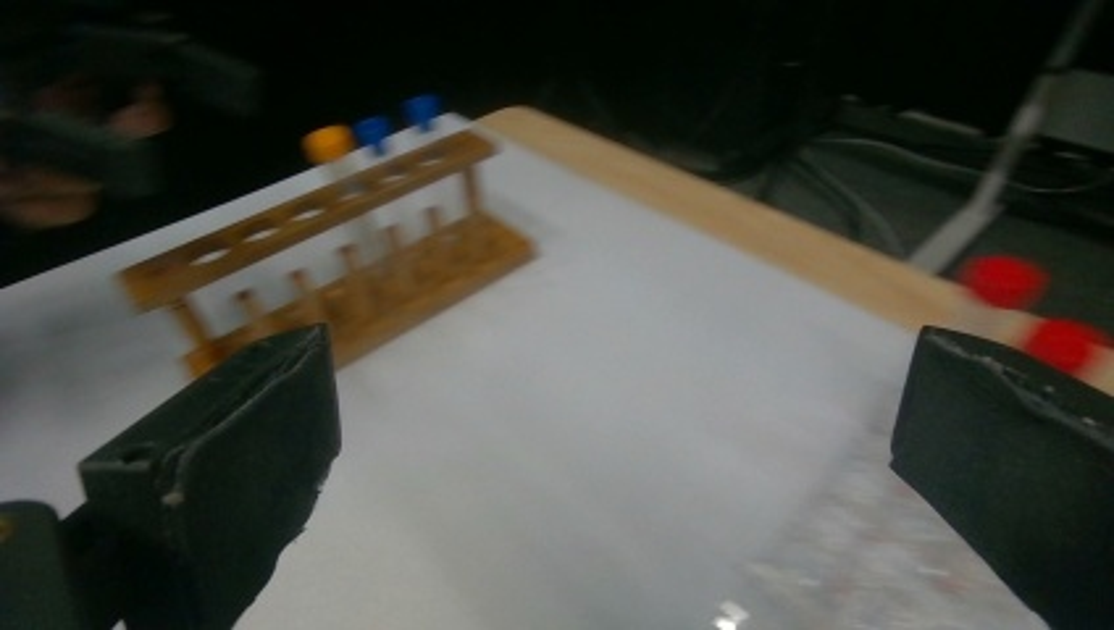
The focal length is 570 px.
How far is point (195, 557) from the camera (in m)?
0.058
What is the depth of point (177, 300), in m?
0.316
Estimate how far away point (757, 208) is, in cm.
51.2
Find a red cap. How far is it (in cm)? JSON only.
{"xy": [1004, 279], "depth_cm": 21.3}
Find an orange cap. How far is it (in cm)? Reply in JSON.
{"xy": [329, 143], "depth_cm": 32.7}
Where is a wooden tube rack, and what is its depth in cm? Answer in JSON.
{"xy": [392, 290], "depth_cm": 39.6}
